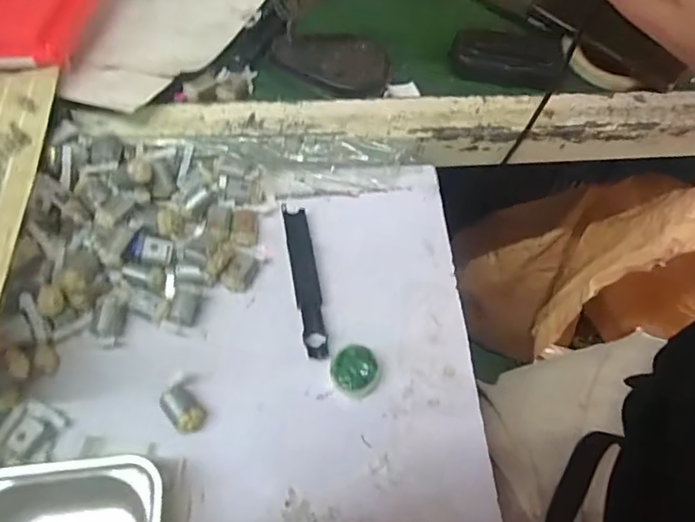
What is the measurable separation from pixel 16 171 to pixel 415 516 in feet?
1.144

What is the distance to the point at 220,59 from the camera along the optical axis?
1.564 feet

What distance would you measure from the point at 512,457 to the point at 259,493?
0.632ft

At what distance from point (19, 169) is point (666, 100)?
1.798ft

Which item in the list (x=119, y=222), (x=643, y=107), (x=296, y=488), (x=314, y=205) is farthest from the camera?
(x=643, y=107)

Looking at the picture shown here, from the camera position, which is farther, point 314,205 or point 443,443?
point 314,205

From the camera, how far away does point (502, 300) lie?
870mm

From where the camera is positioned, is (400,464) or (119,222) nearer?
(400,464)

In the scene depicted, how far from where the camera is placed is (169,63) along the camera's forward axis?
18.29 inches

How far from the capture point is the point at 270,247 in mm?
405

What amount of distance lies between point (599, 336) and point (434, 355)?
2.608 feet

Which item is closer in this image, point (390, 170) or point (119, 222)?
point (119, 222)

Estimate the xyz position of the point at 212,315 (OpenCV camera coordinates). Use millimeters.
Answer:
(-98, 40, 379)

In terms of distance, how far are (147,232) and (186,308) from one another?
0.061 meters

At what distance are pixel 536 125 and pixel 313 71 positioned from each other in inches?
8.20

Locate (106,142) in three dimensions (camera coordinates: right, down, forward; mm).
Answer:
(-181, -89, 398)

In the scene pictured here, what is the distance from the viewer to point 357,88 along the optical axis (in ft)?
1.557

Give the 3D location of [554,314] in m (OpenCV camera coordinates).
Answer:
(0.261, 0.068, 0.645)

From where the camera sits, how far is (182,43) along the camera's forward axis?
485 mm

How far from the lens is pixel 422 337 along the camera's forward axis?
0.378 meters

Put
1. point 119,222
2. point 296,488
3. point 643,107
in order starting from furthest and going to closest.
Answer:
point 643,107 > point 119,222 > point 296,488

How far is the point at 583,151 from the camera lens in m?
0.490

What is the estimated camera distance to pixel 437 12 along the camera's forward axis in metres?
0.551
